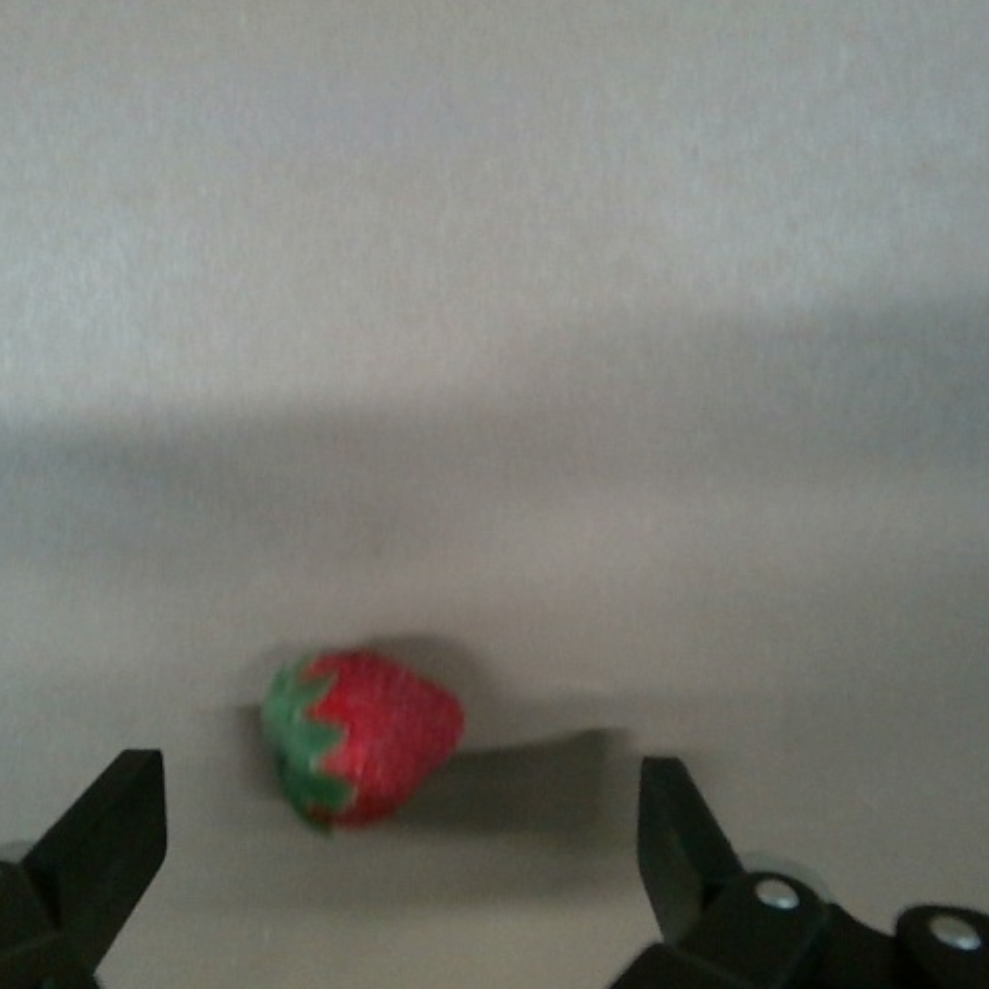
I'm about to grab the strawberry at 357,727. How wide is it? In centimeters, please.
Around 3.5 cm.
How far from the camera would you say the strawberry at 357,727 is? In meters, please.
Around 0.137 m.
